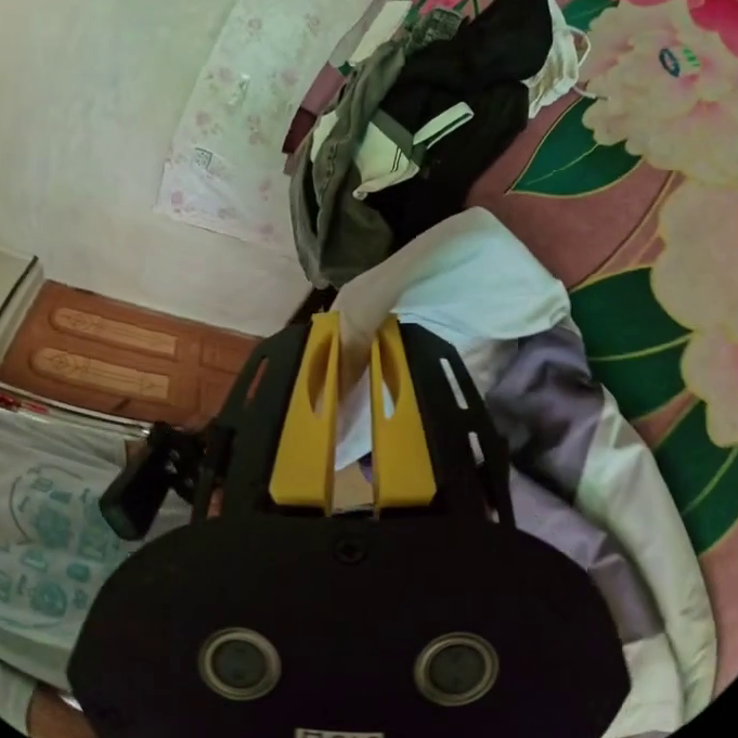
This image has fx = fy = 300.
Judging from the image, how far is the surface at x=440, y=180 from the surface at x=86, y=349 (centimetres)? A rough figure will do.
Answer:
258
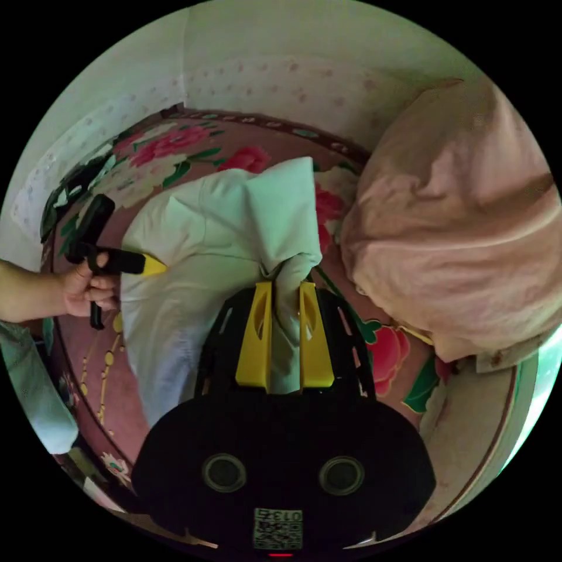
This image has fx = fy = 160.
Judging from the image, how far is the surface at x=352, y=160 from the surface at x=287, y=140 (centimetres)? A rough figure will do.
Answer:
35
